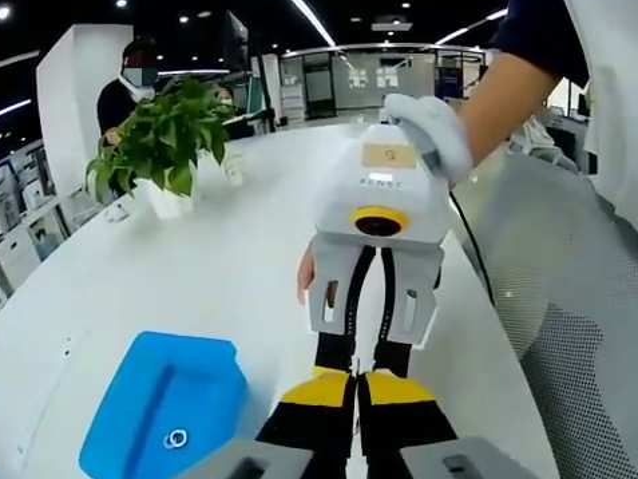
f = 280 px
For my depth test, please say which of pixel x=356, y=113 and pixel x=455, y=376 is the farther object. pixel x=356, y=113
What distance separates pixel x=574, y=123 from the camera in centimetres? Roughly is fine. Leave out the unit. 237
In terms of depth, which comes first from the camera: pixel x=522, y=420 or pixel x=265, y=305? pixel x=522, y=420
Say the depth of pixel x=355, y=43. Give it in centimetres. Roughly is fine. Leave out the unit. 501
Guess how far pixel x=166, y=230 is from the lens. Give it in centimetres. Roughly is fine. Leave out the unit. 59
